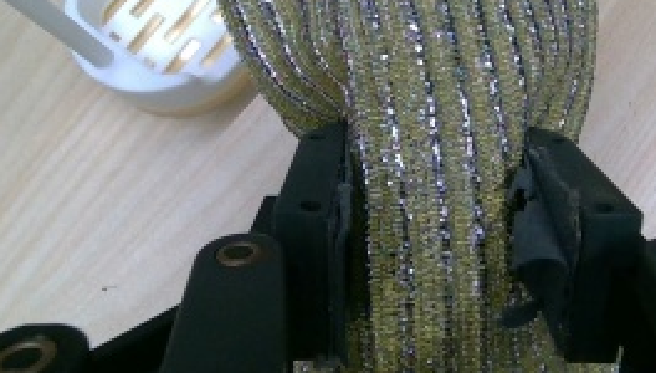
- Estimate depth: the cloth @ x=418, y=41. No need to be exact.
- 9 cm
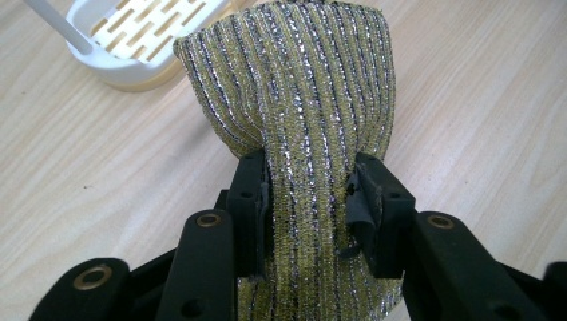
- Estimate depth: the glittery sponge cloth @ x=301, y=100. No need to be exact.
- 9 cm
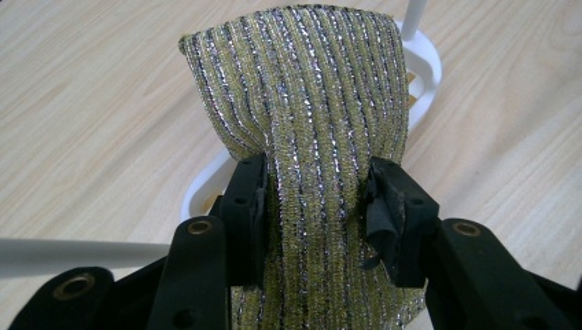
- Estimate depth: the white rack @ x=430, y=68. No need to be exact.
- 15 cm
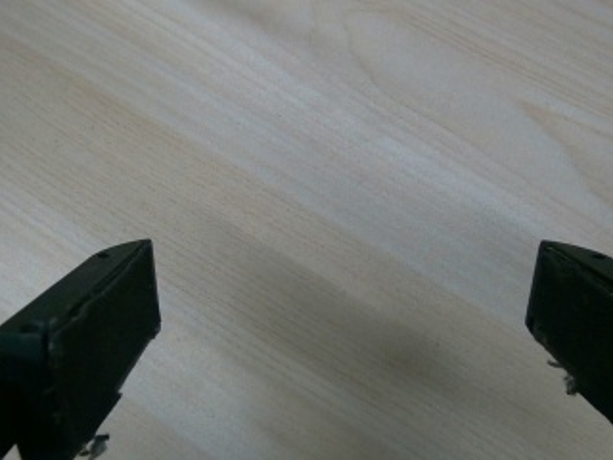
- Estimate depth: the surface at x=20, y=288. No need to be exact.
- 14 cm
